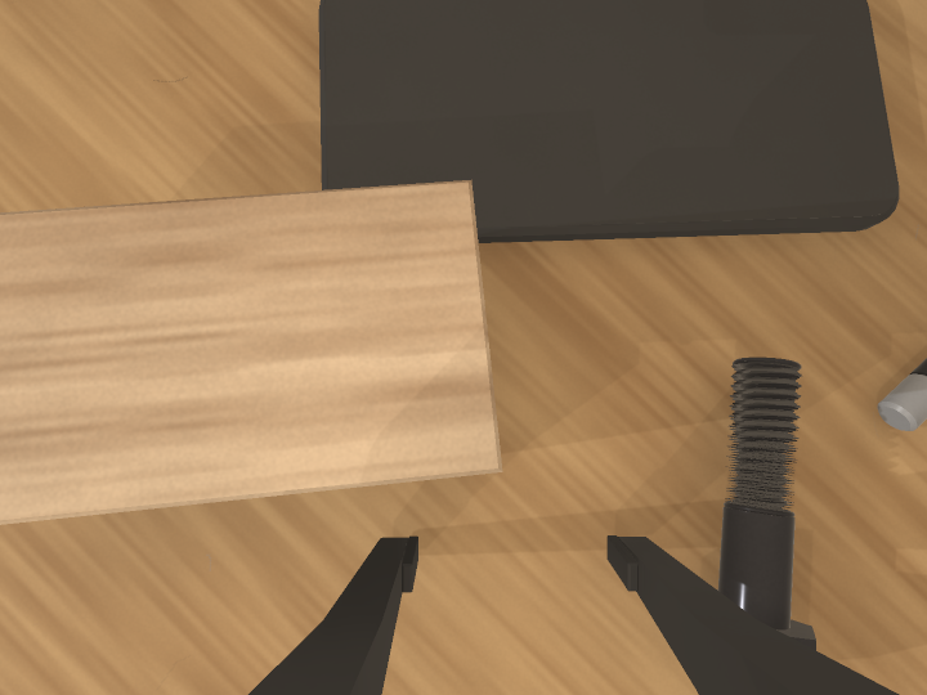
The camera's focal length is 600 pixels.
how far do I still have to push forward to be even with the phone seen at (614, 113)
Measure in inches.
0.7 in
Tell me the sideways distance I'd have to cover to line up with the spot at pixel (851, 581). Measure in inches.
right 3.5 in
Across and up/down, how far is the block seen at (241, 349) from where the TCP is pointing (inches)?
left 1.8 in, up 2.0 in
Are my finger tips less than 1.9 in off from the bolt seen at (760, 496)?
no
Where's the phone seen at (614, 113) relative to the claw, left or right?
right
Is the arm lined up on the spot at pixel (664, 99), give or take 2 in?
no
